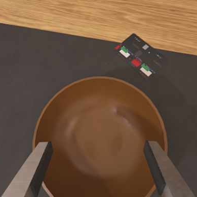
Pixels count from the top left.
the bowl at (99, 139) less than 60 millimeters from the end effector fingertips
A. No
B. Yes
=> A
